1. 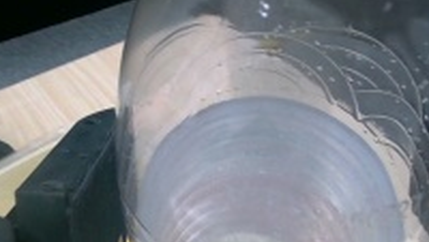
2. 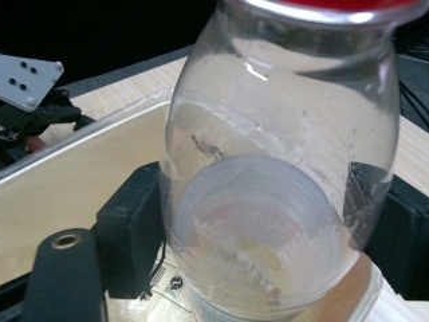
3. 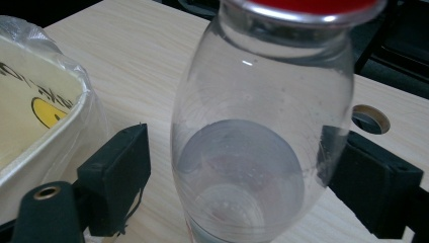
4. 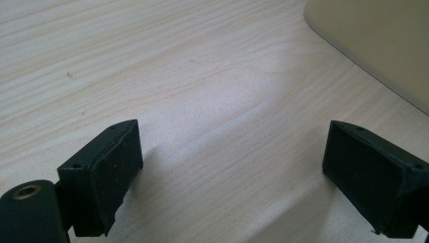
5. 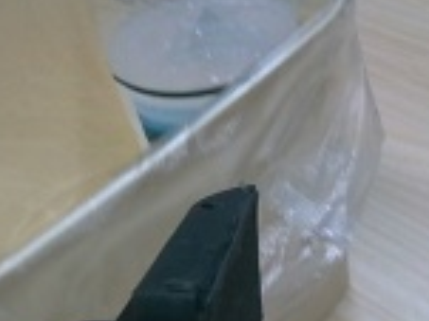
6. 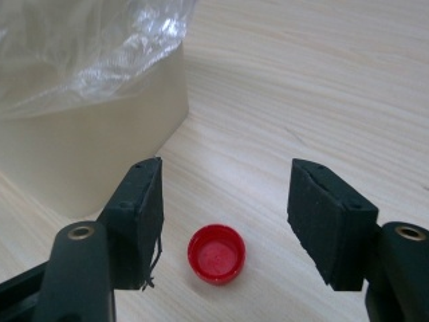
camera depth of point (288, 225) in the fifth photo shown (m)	0.18
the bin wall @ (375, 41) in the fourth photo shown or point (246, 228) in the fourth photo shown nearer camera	point (246, 228) in the fourth photo shown
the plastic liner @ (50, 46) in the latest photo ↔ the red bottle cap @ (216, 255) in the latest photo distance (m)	0.13
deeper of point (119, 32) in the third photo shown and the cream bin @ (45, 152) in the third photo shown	point (119, 32) in the third photo shown
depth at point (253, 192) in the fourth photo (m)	0.10
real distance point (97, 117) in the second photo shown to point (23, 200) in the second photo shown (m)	0.24
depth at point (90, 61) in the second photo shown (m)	1.17
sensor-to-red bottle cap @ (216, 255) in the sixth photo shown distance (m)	0.17
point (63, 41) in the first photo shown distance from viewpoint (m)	1.39
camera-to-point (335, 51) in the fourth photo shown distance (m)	0.14
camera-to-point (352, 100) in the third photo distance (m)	0.31
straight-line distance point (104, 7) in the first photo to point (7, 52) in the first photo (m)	0.34
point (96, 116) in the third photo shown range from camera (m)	0.11
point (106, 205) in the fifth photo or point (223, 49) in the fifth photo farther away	point (223, 49) in the fifth photo
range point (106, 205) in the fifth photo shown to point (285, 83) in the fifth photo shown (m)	0.06
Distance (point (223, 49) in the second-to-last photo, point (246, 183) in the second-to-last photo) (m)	0.04
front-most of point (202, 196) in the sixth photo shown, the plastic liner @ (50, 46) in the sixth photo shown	plastic liner @ (50, 46) in the sixth photo shown
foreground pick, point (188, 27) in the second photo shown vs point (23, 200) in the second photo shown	point (23, 200) in the second photo shown
